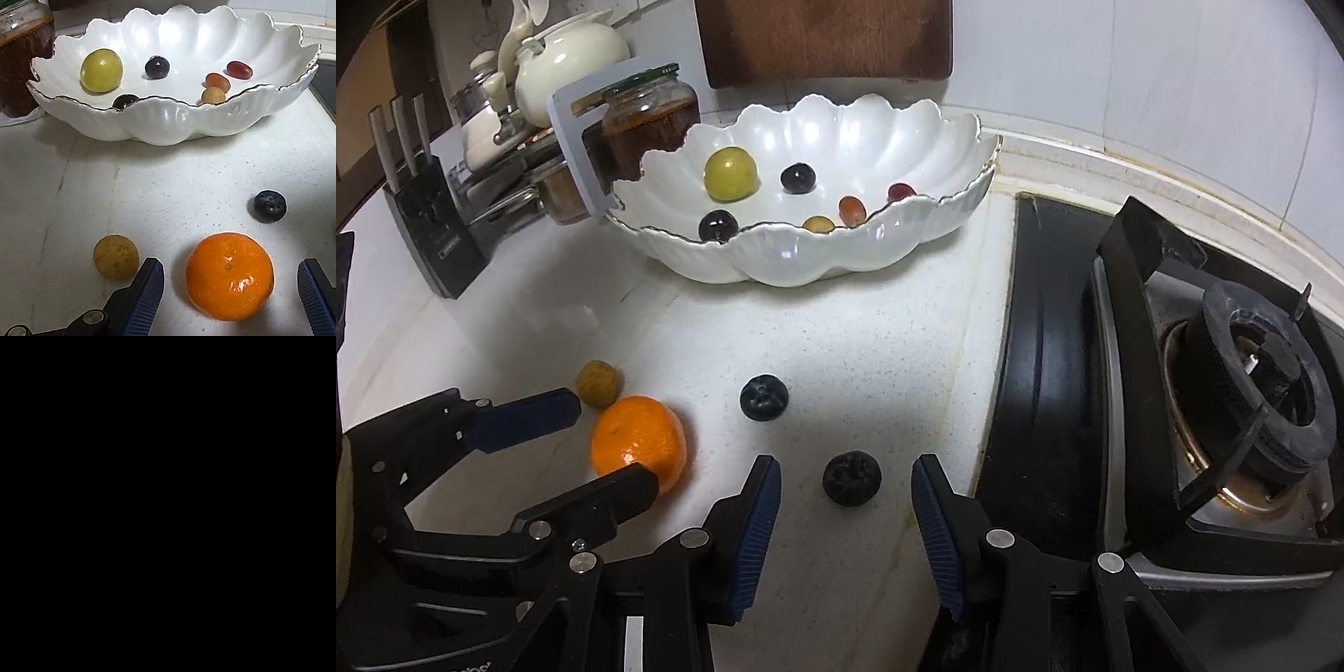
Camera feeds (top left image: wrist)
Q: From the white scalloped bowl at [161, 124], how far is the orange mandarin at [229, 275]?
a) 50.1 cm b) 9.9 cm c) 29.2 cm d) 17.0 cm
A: b)
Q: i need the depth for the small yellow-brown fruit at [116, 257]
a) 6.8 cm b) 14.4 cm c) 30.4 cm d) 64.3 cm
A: b)
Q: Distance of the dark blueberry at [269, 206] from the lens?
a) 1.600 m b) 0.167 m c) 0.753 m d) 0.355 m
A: b)
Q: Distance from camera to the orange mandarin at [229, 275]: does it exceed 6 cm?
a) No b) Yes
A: b)
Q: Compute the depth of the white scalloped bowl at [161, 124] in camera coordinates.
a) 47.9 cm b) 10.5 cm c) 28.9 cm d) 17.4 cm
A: d)
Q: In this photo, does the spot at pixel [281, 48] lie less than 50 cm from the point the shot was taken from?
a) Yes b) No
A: a)
